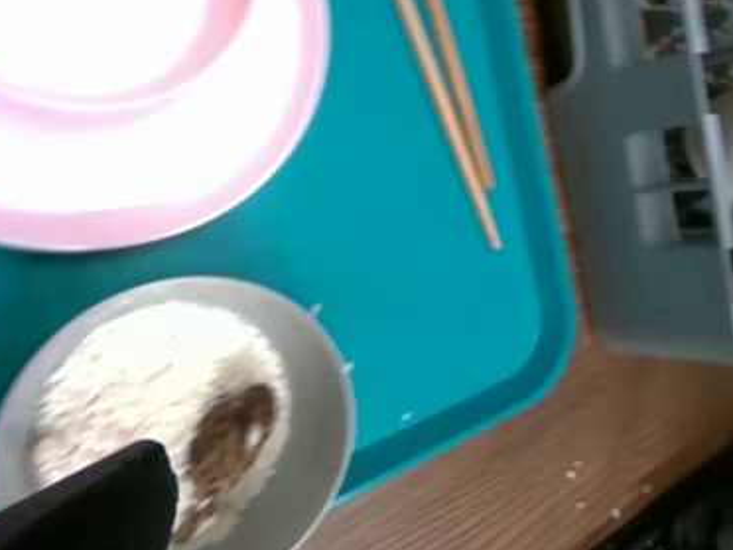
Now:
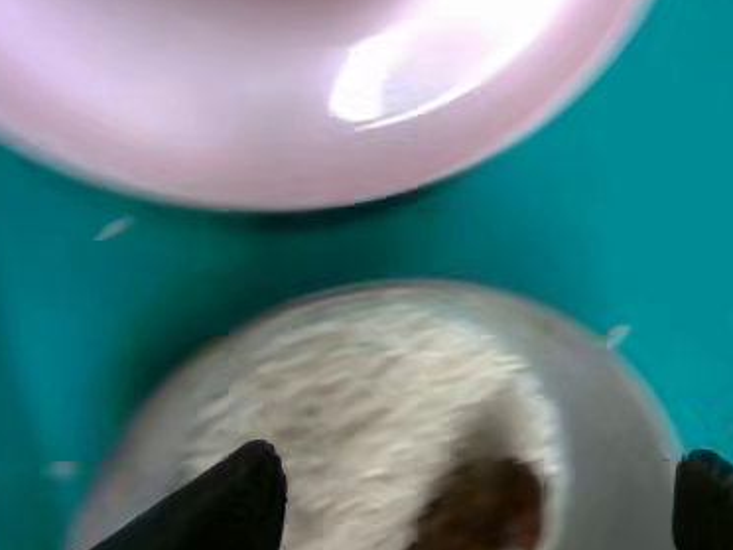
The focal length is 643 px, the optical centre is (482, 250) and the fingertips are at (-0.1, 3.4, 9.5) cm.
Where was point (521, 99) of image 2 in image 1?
[252, 175]
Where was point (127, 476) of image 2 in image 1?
[4, 426]
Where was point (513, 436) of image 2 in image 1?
[253, 372]
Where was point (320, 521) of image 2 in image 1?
[135, 432]
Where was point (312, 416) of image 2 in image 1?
[125, 373]
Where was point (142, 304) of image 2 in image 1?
out of view
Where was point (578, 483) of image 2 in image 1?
[295, 393]
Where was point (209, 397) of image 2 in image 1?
[54, 368]
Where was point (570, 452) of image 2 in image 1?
[290, 376]
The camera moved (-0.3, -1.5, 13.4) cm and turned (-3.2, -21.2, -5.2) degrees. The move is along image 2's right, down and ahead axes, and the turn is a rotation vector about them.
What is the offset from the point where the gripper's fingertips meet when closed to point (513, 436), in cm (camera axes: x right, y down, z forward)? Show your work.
In image 1: (253, 372)
Lens distortion: small
Corrected for the turn = (253, 372) rotated by (3.2, 21.2, 5.2) degrees = (493, 319)
Shift in y = 319 - 436 = -117 px
Pixels from centre = 319 - 250 = 69 px
Depth = (focal length · move down - pixels from centre · move ahead) / shift = (643 · (-1.5) - 69 · 13.4) / (-117) = (-964.5 - 924.6) / (-117) = -1889.1 / (-117) = 16.1 cm
Right of the camera = (x - centre x) · depth / focal length = (513 - 482) · 16.1 / 643 = 0.8 cm
Down from the camera = (y - centre y) · depth / focal length = (436 - 250) · 16.1 / 643 = 4.7 cm
From the fingertips = (right, down, depth) - fingertips = (0.8, 4.7, 16.1) - (-0.1, 3.4, 9.5) = (0.9, 1.3, 6.6) cm
Between the fingers? no
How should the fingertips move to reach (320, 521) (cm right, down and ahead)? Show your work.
In image 1: (135, 432)
Lens distortion: small
Corrected for the turn = (135, 432) rotated by (3.2, 21.2, 5.2) degrees = (392, 357)
Shift in y = 357 - 521 = -164 px
Pixels from centre = 357 - 250 = 107 px
Depth = (focal length · move down - pixels from centre · move ahead) / shift = (643 · (-1.5) - 107 · 13.4) / (-164) = (-964.5 - 1433.8) / (-164) = -2398.3 / (-164) = 14.6 cm
Right of the camera = (x - centre x) · depth / focal length = (320 - 482) · 14.6 / 643 = -3.7 cm
Down from the camera = (y - centre y) · depth / focal length = (521 - 250) · 14.6 / 643 = 6.2 cm
From the fingertips = (right, down, depth) - fingertips = (-3.7, 6.2, 14.6) - (-0.1, 3.4, 9.5) = (-3.6, 2.8, 5.1) cm
Between the fingers? no
